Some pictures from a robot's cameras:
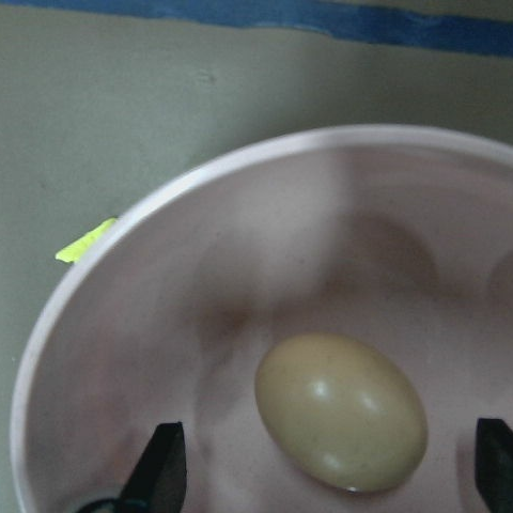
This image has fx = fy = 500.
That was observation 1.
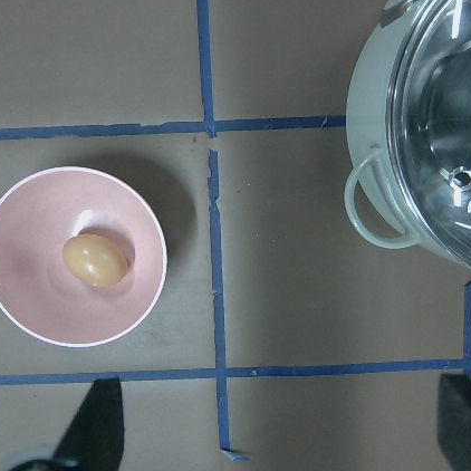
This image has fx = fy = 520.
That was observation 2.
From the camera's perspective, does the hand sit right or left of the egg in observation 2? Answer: Right
